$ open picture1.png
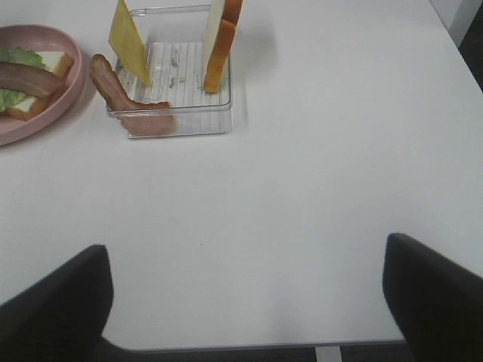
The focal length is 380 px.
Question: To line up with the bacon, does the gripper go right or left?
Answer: Left.

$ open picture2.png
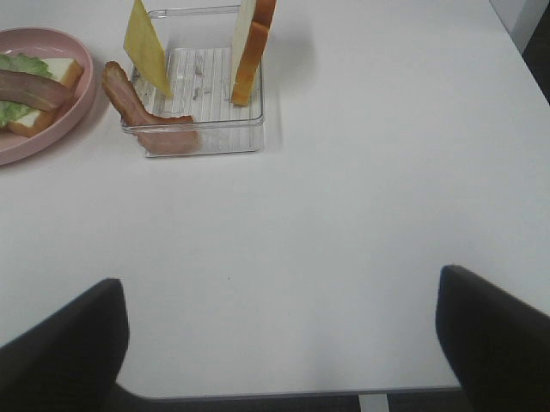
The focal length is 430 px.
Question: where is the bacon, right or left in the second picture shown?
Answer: Left.

